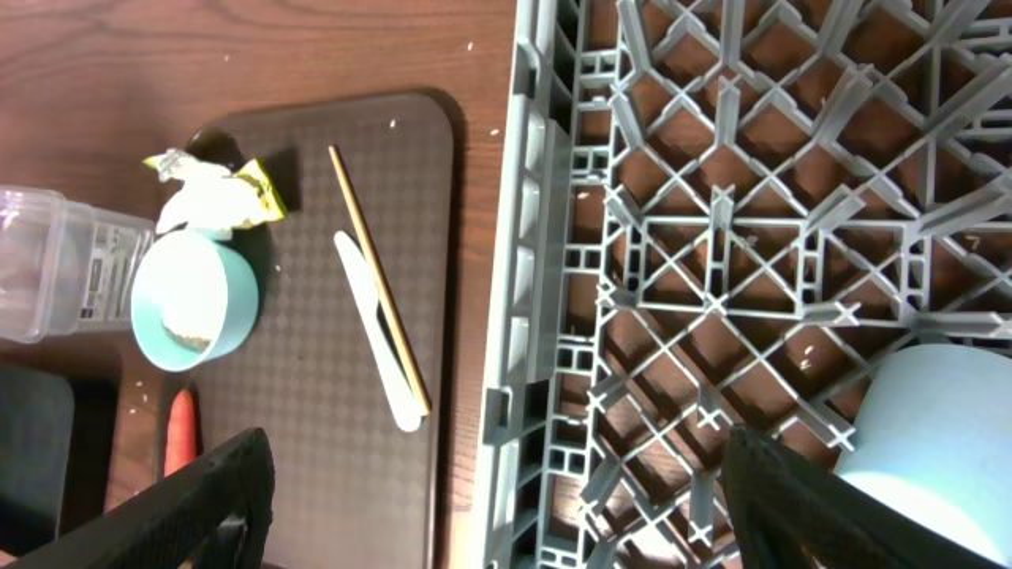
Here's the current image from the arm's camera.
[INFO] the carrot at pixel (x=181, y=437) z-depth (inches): 18.4
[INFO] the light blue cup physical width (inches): 4.6
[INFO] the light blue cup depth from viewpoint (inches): 17.9
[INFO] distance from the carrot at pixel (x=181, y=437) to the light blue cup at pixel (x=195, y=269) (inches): 6.2
